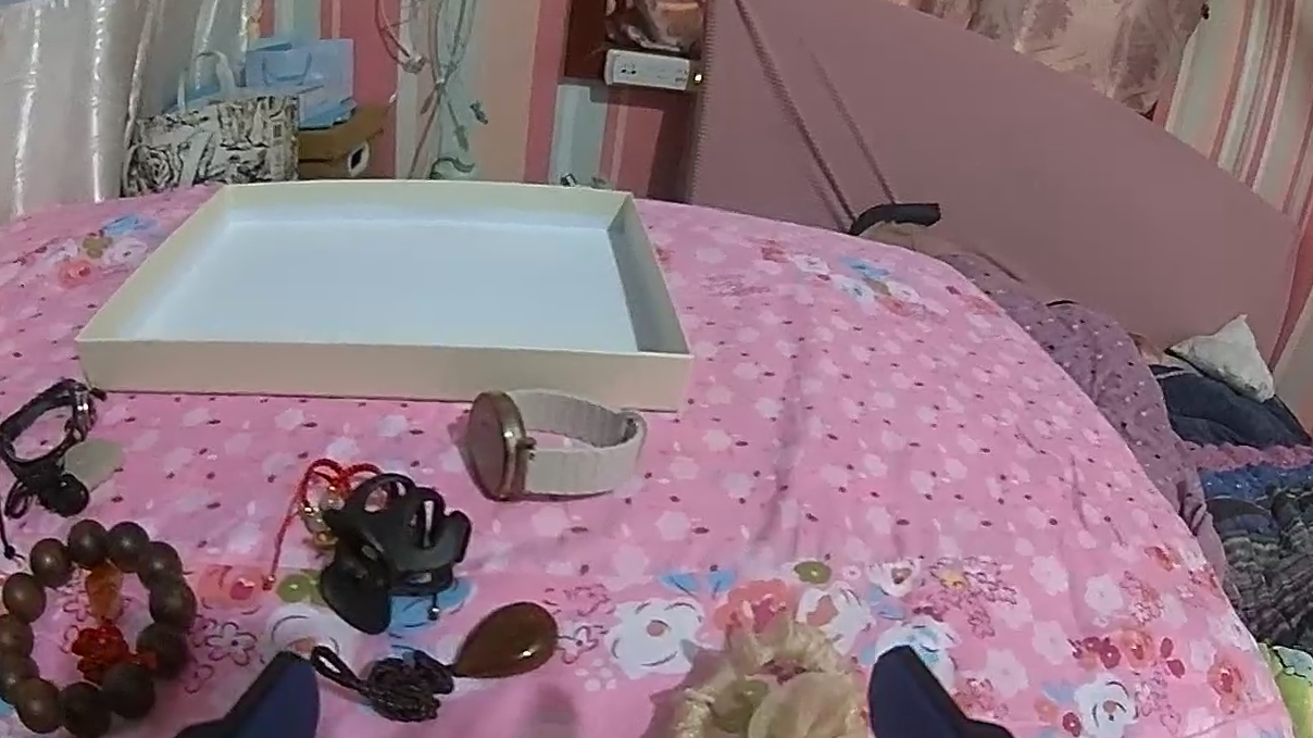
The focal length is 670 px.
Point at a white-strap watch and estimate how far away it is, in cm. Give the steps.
Pixel: (500, 451)
Endpoints: (463, 445), (641, 445)
Size in pixels = 641 − 463 = 178 px
Actual size ≈ 7.8 cm
Distance = focal length × actual size / size in pixels = 670 × 7.8 / 178 = 29.4 cm
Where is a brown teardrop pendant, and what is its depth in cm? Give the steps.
Pixel: (519, 637)
Endpoints: (457, 653), (557, 628)
Size in pixels = √((557 − 457)² + (653 − 628)²) = 103 px
Actual size ≈ 3.6 cm
Distance = focal length × actual size / size in pixels = 670 × 3.6 / 103 = 23.4 cm
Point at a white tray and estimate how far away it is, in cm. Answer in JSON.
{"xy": [367, 289], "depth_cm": 40.4}
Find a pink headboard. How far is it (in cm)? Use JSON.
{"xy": [845, 102], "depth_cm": 98.6}
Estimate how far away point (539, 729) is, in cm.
20.2
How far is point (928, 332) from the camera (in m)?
0.454
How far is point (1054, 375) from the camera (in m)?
0.451
